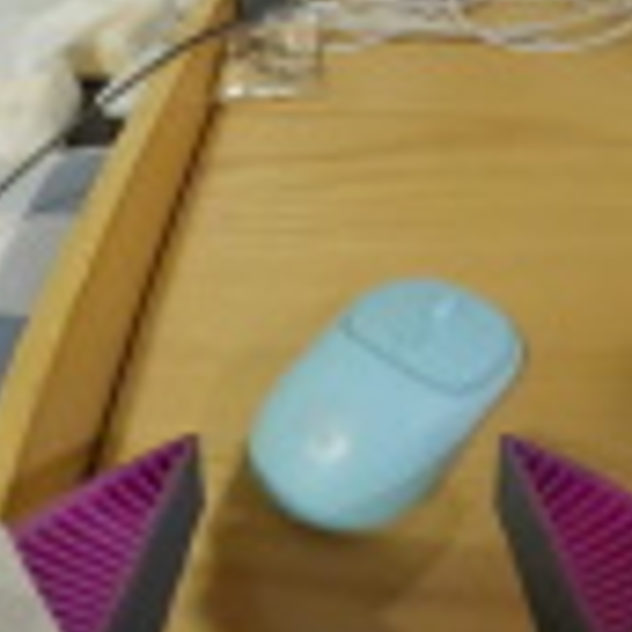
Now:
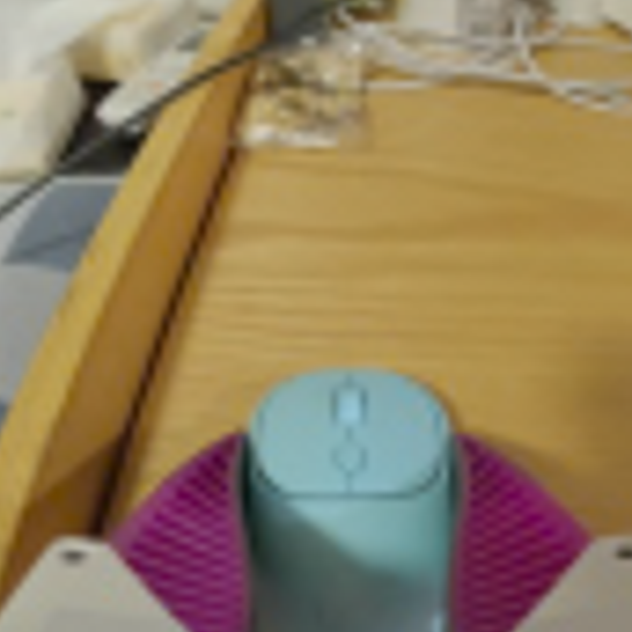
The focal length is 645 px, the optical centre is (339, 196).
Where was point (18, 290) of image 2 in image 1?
[41, 235]
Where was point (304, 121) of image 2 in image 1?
[270, 78]
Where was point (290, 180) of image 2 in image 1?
[262, 123]
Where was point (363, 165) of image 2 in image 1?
[322, 108]
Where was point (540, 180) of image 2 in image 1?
[471, 106]
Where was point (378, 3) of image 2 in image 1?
out of view
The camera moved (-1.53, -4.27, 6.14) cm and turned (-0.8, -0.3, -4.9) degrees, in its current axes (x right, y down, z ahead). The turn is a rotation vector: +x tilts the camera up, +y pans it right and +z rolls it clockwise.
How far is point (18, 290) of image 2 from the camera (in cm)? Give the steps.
Match in image 1: (41, 235)
Lens distortion: too large to triangulate
Depth ≈ 28.5 cm
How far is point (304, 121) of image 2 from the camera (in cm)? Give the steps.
Match in image 1: (270, 78)
Lens distortion: small
With the camera's turn undone = (270, 78) rotated by (0.8, 0.3, 4.9) degrees = (284, 63)
Disparity in y = 63 - 121 = -58 px
Pixels from centre = 63 - 196 = -133 px
Depth = (focal length · move down - pixels from centre · move ahead) / disparity = (645 · (-4.27) - (-133) · 6.14) / (-58) = (-2754.15 - (-816.62)) / (-58) = -1937.53 / (-58) = 33.4 cm
